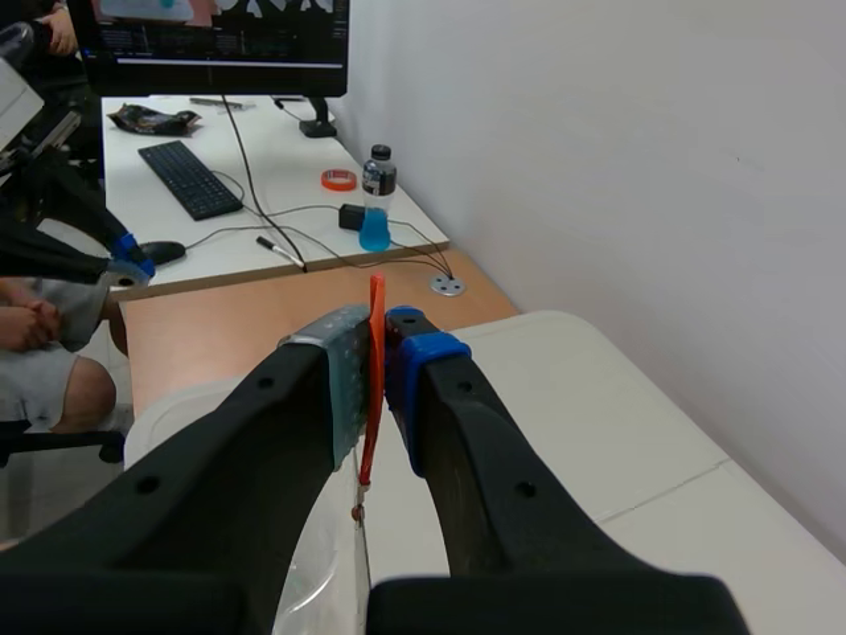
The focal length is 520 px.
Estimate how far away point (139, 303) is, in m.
0.913
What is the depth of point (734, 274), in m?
0.627
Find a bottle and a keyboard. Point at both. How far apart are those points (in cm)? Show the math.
Bottle: at (380, 172), depth ≈ 101.9 cm
Keyboard: at (201, 192), depth ≈ 119.1 cm
Difference across the image ≈ 43.1 cm
Depth difference = 119.1 - 101.9 = 17.2 cm
Total distance = √(difference across the image² + depth difference²) = √(43.1² + 17.2²) = 46.4 cm
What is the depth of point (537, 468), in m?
0.069
